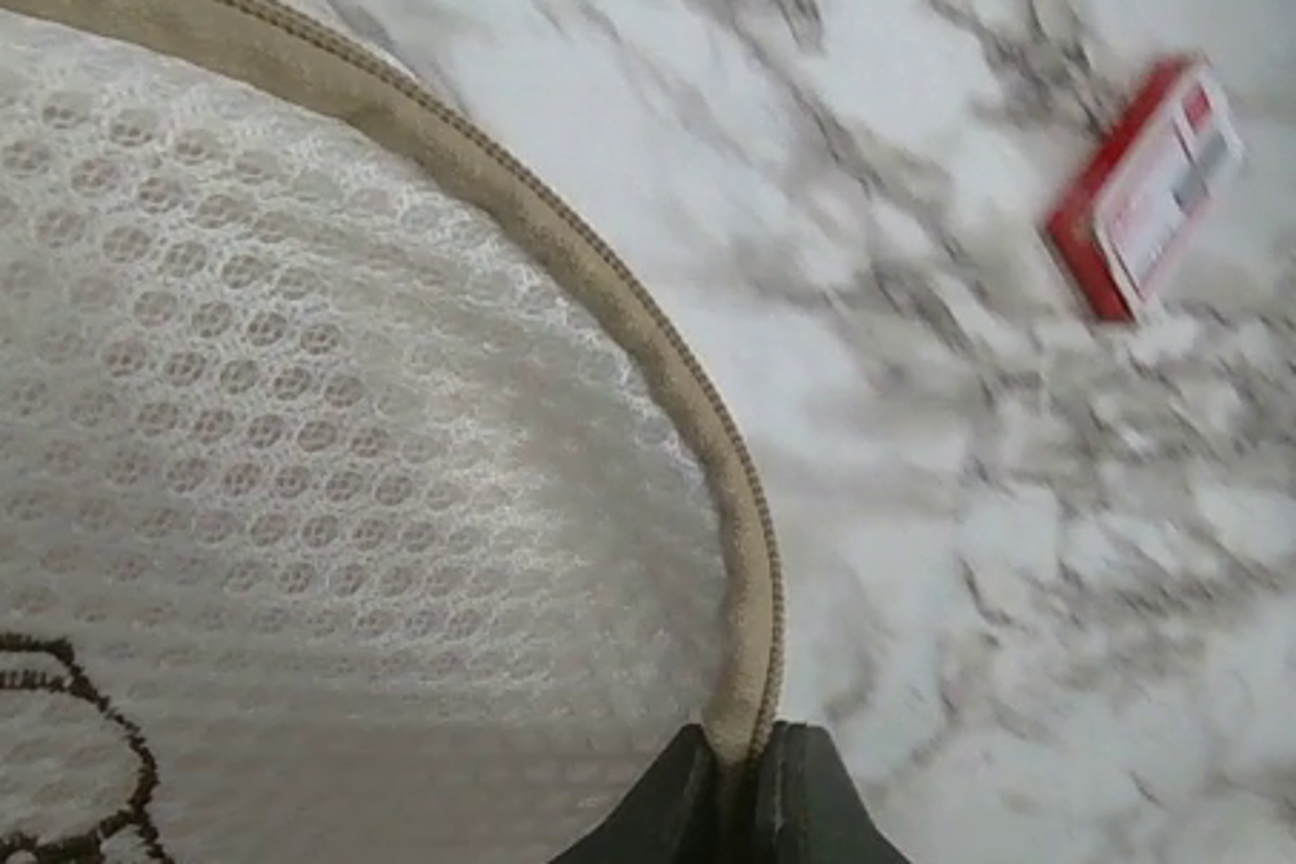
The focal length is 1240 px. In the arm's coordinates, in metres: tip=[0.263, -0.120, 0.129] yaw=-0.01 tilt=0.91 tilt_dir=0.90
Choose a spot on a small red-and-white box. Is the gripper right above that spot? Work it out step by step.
Small red-and-white box: pixel (1134, 204)
Spot straight below the gripper: (383, 592)
Gap right in the picture ≈ 0.205 m
Gap up in the picture ≈ 0.083 m
Picture right, in the arm's axes = (cos(yaw), sin(yaw)) = (cos(-0.01), sin(-0.01)) = (1.000, -0.010)
Picture up, in the arm's axes = (-sin(yaw), cos(yaw)) = (0.010, 1.000)
Move = gap right × picture right + gap up × picture up = 0.205 × (1.000, -0.010) + 0.083 × (0.010, 1.000) = (0.206, 0.081) m
Goal = tip + move = (0.263, -0.120) + (0.206, 0.081) = (0.469, -0.039) m
Distance to move = √(0.206² + 0.081²) = 0.221 m
Lined up (within 0.02 m)? 0.221 ≥ 0.02, so no
